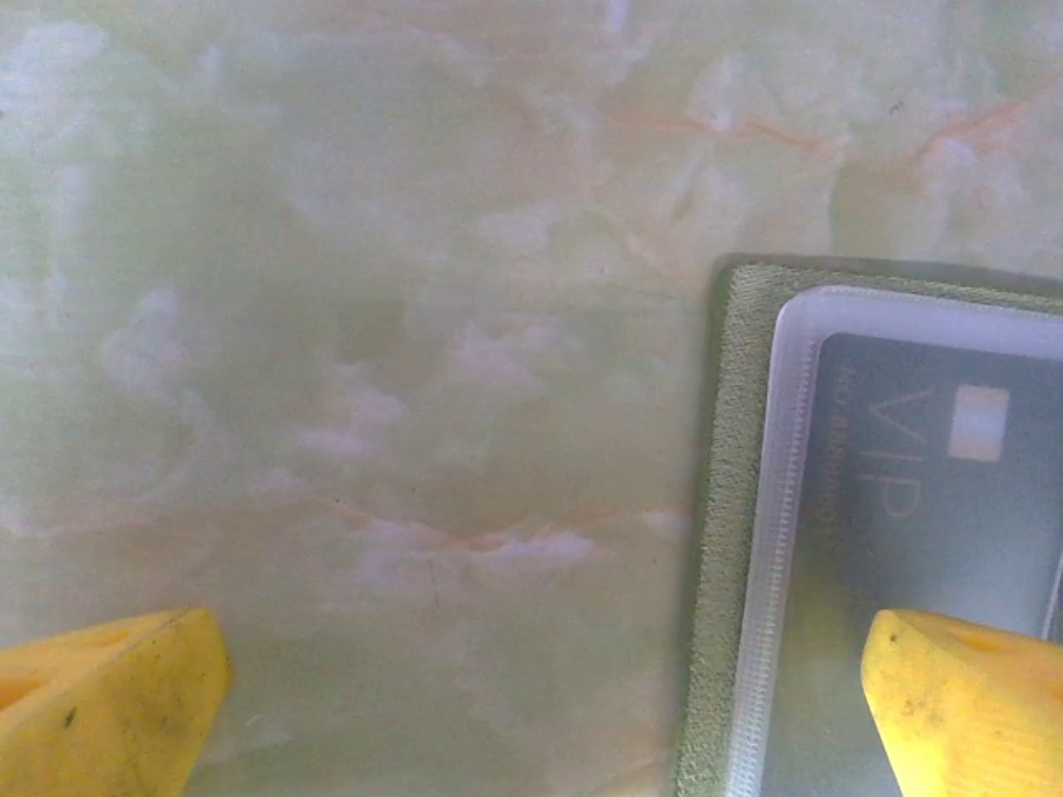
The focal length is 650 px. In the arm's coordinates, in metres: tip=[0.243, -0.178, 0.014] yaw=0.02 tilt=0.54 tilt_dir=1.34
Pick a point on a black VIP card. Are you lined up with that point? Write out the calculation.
Black VIP card: at (932, 507)
Going straight down, the gripper lands at: (535, 593)
Offset right in the image ~ 0.061 m
Offset up in the image ~ 0.014 m
Image right, in the arm's axes = (cos(yaw), sin(yaw)) = (cos(0.02), sin(0.02)) = (1.000, 0.020)
Image up, in the arm's axes = (-sin(yaw), cos(yaw)) = (-0.020, 1.000)
Move = offset right * image right + offset up * image up = 0.061 * (1.000, 0.020) + 0.014 * (-0.020, 1.000) = (0.061, 0.015) m
New position = tip + move = (0.243, -0.178) + (0.061, 0.015) = (0.304, -0.163) m
Length of the move = sqrt(0.061**2 + 0.015**2) = 0.063 m
Lined up (within 0.02 m)? 0.063 >= 0.02, so no
